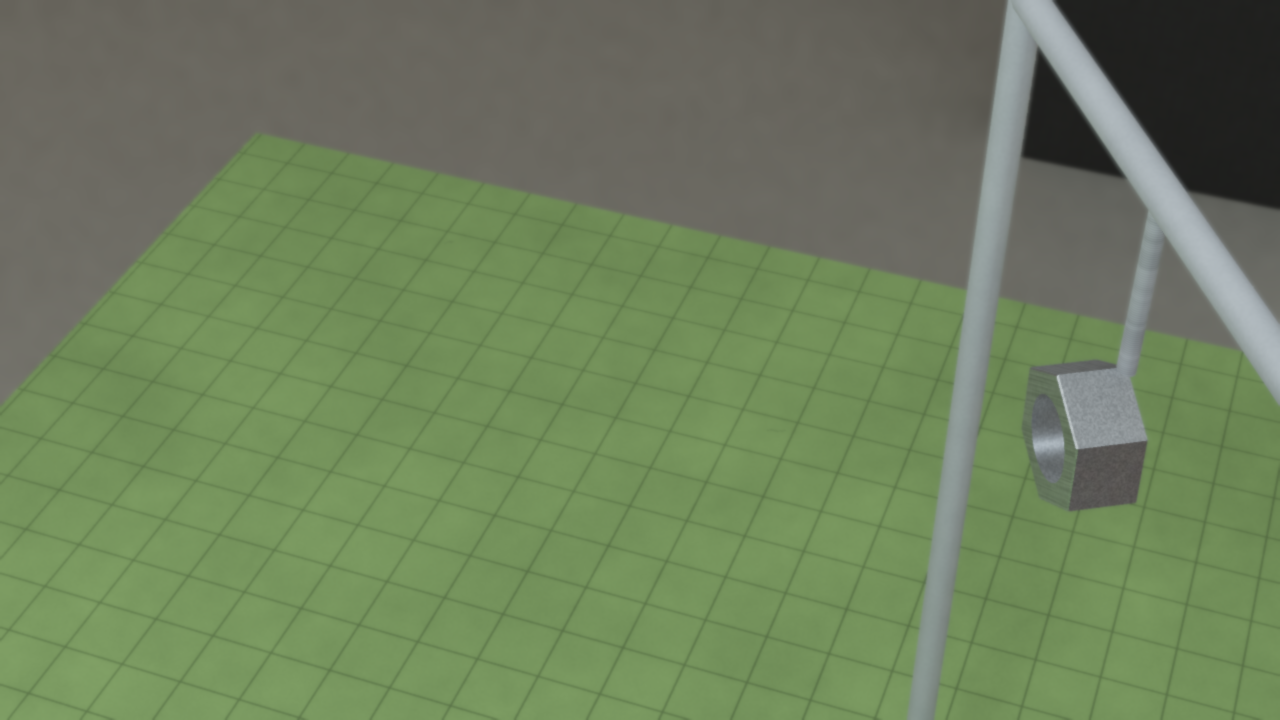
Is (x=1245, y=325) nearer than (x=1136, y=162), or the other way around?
(x=1245, y=325)

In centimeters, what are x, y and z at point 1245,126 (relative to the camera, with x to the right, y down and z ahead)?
(63.3, -24.4, 215.3)

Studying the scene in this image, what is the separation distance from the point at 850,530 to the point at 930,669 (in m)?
0.176

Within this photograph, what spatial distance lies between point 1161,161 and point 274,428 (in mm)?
447

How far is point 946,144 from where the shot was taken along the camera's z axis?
2.294m

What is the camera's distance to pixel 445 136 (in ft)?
7.532

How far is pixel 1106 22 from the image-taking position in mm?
2137

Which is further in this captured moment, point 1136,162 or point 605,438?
point 605,438

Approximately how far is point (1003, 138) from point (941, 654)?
157 millimetres

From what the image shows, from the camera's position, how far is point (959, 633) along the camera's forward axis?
0.667 meters

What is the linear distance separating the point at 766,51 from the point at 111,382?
1.760m

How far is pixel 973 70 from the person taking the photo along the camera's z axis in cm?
241.6

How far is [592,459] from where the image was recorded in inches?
28.75

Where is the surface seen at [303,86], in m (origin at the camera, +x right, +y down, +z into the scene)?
(-0.388, -0.315, 2.373)

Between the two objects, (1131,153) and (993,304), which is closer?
(1131,153)

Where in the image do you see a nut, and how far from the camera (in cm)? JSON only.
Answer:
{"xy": [1083, 435], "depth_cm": 37.4}

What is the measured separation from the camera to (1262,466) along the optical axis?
28.79 inches

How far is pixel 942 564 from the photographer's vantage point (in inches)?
19.88
